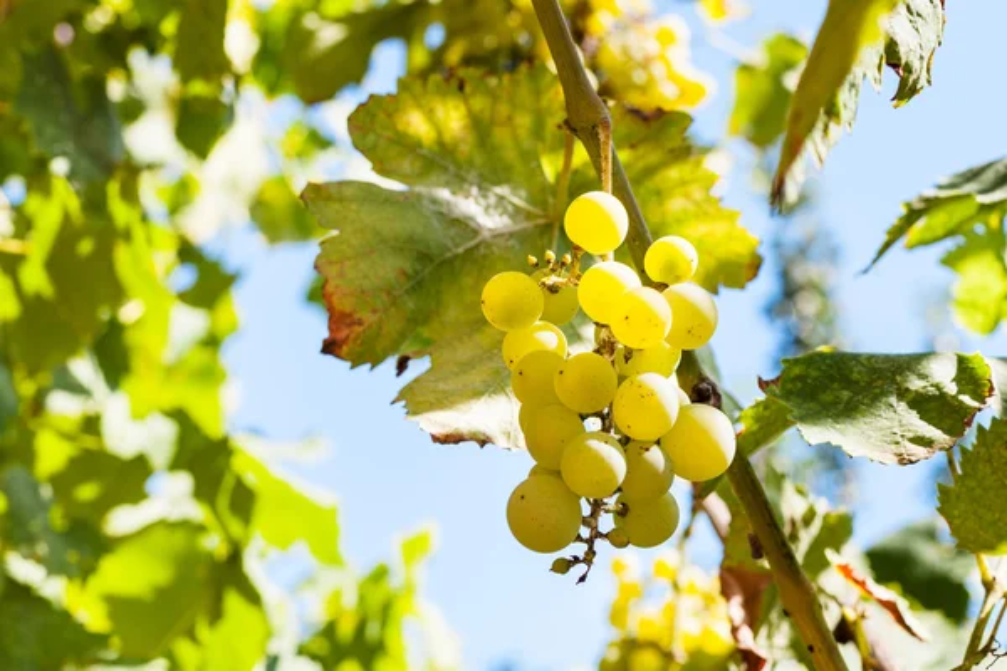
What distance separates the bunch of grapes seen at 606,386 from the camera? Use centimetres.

About 33.6 cm

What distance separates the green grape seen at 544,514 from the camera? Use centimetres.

About 32.4 cm

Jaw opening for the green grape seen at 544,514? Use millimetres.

About 16 mm

